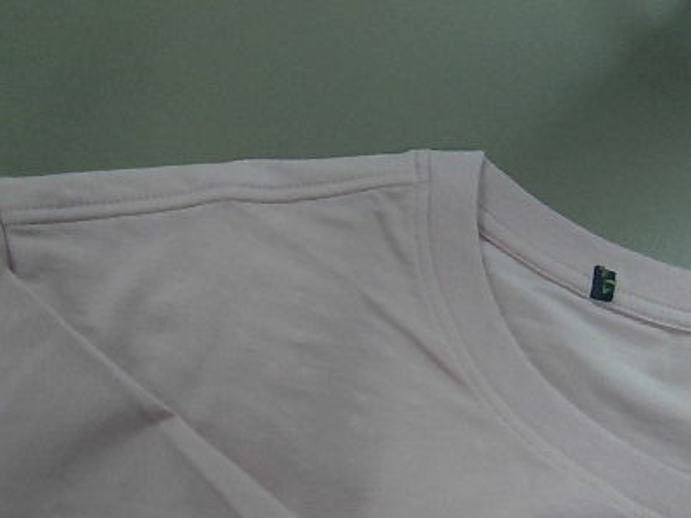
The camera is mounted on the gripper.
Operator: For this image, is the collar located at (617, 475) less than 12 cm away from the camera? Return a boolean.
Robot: false
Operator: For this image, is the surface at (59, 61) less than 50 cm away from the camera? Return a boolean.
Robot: true
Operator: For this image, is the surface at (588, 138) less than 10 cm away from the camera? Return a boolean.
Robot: false
